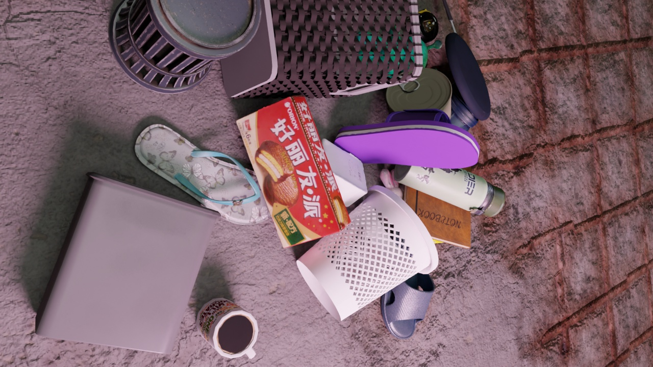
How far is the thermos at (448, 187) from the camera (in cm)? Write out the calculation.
Edges: (396, 165), (502, 209)
Actual size across the view ≈ 23.4 cm
Apparent size = √((502 - 396)² + (209 - 165)²) = 115 px
Focal length ≈ 470 px
Depth = focal length · actual size / apparent size = 470 · 23.4 / 115 = 95.6 cm
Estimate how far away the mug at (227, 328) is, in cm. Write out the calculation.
Edges: (197, 328), (258, 328)
Actual size across the view ≈ 10.1 cm
Apparent size = 258 - 197 = 61 px
Depth = focal length · actual size / apparent size = 470 · 10.1 / 61 = 77.8 cm
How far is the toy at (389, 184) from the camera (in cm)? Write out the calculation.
Edges: (383, 166), (402, 198)
Actual size across the view ≈ 7.7 cm
Apparent size = √((402 - 383)² + (198 - 166)²) = 37 px
Depth = focal length · actual size / apparent size = 470 · 7.7 / 37 = 97.8 cm
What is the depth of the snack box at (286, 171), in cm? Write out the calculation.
Edges: (269, 105), (318, 238)
Actual size across the view ≈ 24.1 cm
Apparent size = √((318 - 269)² + (238 - 105)²) = 142 px
Depth = focal length · actual size / apparent size = 470 · 24.1 / 142 = 79.8 cm
